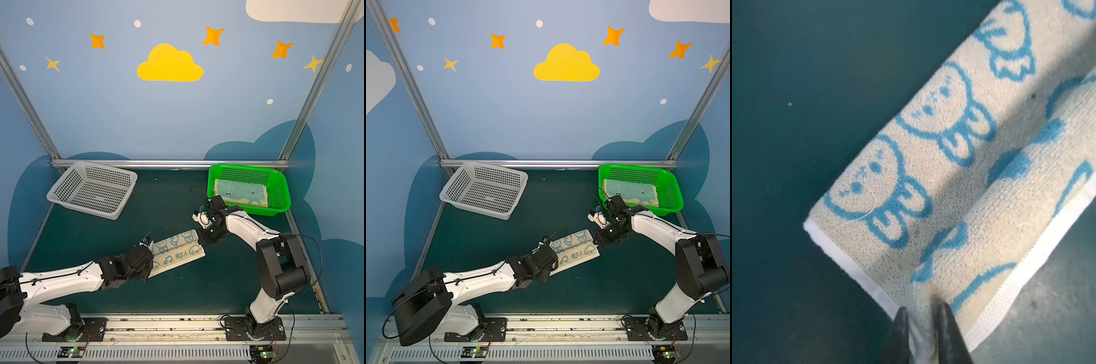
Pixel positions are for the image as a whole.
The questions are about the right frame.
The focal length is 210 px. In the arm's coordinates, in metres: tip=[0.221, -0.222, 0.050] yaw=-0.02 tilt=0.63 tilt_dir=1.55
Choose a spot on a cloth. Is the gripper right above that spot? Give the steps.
Cloth: pixel (983, 148)
Spot straight below the gripper: (919, 311)
Offset right in the picture ≈ 0.043 m
Offset up in the picture ≈ 0.083 m
Picture right, in the arm's axes = (cos(yaw), sin(yaw)) = (cos(-0.02), sin(-0.02)) = (1.000, -0.020)
Picture up, in the arm's axes = (-sin(yaw), cos(yaw)) = (0.020, 1.000)
Move = offset right × picture right + offset up × picture up = 0.043 × (1.000, -0.020) + 0.083 × (0.020, 1.000) = (0.045, 0.082) m
New position = tip + move = (0.221, -0.222) + (0.045, 0.082) = (0.266, -0.140) m
Distance to move = √(0.045² + 0.082²) = 0.094 m
Lined up (within 0.02 m)? 0.094 ≥ 0.02, so no
